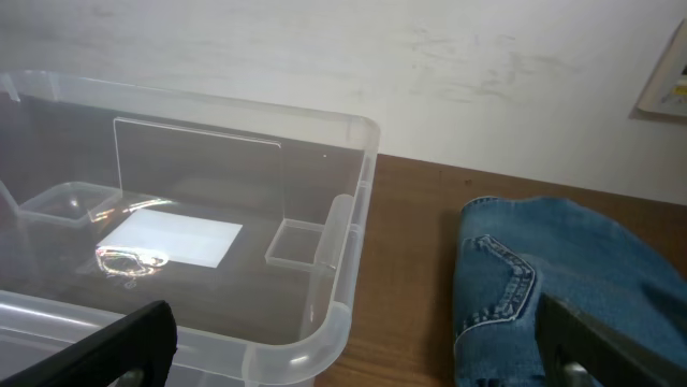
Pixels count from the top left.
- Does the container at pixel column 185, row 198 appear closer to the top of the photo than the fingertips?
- Yep
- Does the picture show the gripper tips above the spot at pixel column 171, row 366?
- Yep
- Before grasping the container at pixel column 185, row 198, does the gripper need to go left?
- Yep
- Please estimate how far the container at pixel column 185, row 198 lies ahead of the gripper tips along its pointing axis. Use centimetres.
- 30.6cm
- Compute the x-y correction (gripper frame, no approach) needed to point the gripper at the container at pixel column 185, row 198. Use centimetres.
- Left by 19.0cm, then down by 11.0cm
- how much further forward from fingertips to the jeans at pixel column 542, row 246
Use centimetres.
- 20.7cm
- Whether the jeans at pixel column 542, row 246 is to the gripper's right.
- Yep
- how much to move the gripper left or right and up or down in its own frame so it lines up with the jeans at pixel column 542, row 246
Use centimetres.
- Right by 19.1cm, then down by 11.2cm
